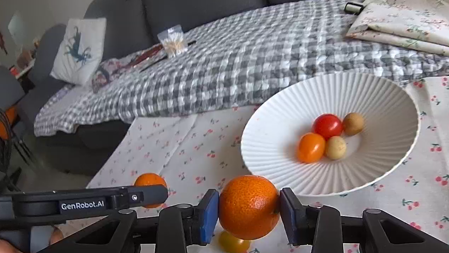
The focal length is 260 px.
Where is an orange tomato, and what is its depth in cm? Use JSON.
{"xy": [310, 147], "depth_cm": 29.2}
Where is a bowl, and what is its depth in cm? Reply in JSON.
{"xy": [384, 95], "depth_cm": 30.8}
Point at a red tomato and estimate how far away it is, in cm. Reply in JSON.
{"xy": [327, 126], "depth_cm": 30.8}
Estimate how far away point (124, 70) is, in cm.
93.0
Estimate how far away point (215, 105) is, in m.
0.486
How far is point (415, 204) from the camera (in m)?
0.213
